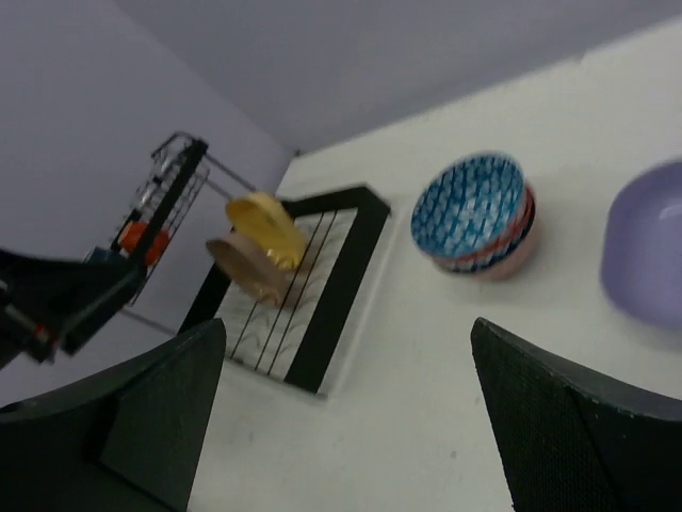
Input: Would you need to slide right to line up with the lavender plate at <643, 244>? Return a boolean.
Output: True
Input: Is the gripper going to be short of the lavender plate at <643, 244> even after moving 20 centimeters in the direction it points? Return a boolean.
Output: False
